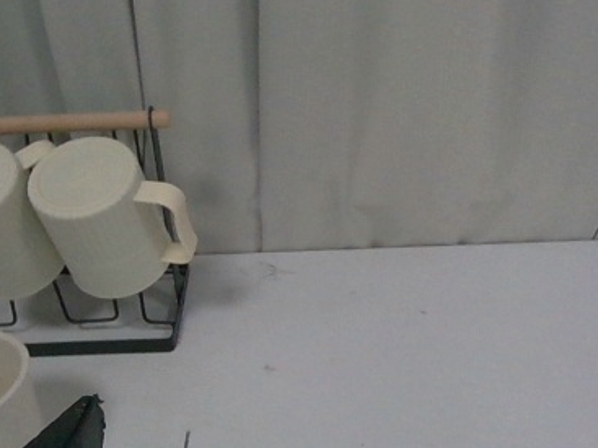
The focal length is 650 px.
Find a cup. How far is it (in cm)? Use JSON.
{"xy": [98, 209], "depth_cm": 41.5}
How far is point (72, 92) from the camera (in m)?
0.53
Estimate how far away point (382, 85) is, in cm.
53.9
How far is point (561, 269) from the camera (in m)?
0.61
